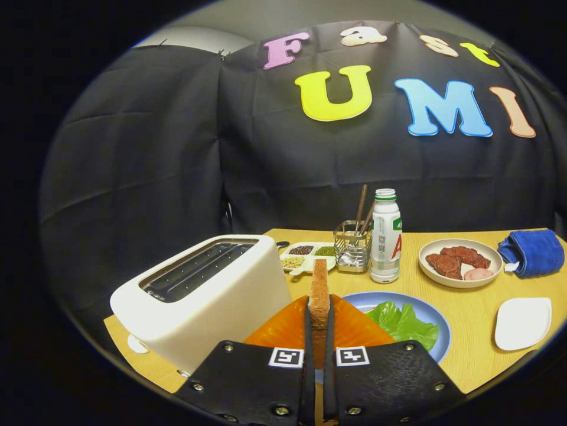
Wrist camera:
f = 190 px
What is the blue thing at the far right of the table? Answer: It is a folded or rolled-up blue cloth, like a towel.
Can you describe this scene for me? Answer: A gripper reaches over a light wooden table, holding a narrow brown piece that looks like bread. On the table are a toaster, a plate of leafy greens, a bowl of meat, a bottle and a few other items. Behind it hangs a black cloth with colorful letters on it.
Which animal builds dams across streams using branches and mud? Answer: Beavers build dams across streams using branches and mud.
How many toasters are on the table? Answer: Just one.
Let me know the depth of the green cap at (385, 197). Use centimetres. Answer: 30.4 centimeters.
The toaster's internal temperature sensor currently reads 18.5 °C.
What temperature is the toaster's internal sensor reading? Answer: 18.5 °C.
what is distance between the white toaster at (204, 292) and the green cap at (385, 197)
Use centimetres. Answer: 31.4 centimeters.
